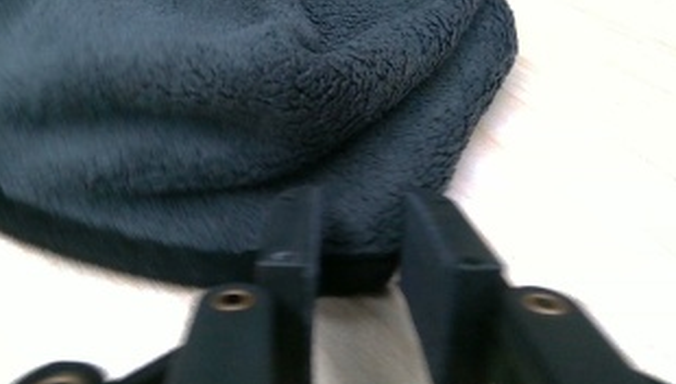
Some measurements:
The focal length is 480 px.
From where the picture was taken, the point at (129, 99) is about one hundred five millimetres away.
distance from the point at (195, 243) to the point at (297, 278) is roughly thirty-nine millimetres
The estimated depth of the point at (578, 310) from the camera is sixty-seven millimetres.
The distance between the lens and the point at (195, 243) is ninety-nine millimetres.
Of the two, the point at (550, 284) and the point at (297, 278), the one nearest the camera is the point at (297, 278).
The photo places the point at (496, 324) at a depth of seventy-one millimetres.
The point at (129, 99) and the point at (496, 324) sit about eighty-eight millimetres from each other.
The point at (308, 282) has a depth from the camera of sixty-nine millimetres.
